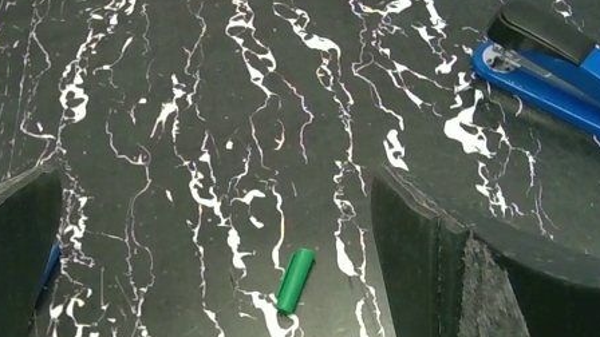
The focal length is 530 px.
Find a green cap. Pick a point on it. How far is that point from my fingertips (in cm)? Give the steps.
Where the fingertips would meet: pixel (214, 176), depth: about 14.9 cm
Green cap: pixel (300, 265), depth: about 33.3 cm
Ahead = object depth - fingertip depth = 33.3 - 14.9 = 18.4 cm
Right of the fingertips: about 4.4 cm
Down from the fingertips: about 7.7 cm
Distance = sqrt(ahead^2 + right^2 + down^2) = sqrt(18.4^2 + 4.4^2 + 7.7^2) = 20.4 cm
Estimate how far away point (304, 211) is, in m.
0.363
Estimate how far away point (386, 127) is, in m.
0.392
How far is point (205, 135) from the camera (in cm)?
41.4
